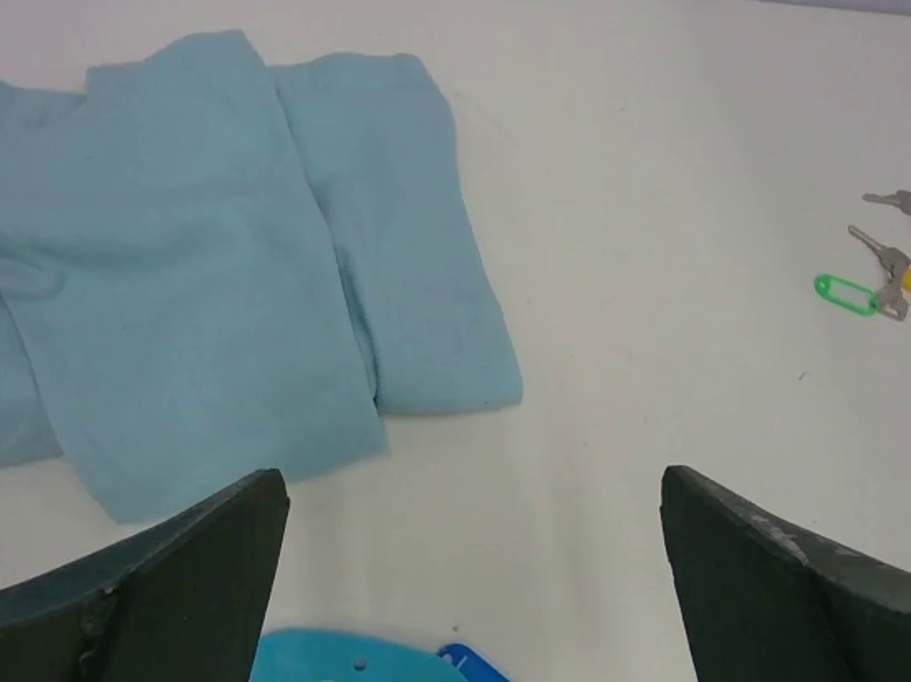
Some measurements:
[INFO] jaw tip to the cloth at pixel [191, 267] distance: 232 mm
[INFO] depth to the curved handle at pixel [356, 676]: 302 mm
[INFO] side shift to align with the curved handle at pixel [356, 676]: Left by 56 mm
